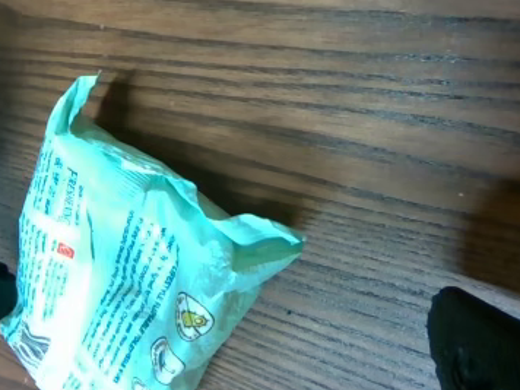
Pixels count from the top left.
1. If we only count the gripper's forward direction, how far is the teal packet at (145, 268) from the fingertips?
Roughly 2.5 centimetres
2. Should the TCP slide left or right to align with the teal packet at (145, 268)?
Left
